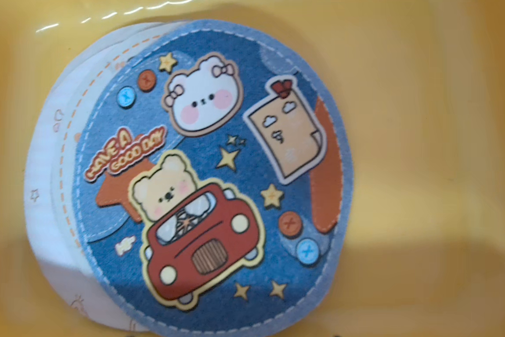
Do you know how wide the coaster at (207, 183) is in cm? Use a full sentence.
The coaster at (207, 183) has a width of 17.9cm.
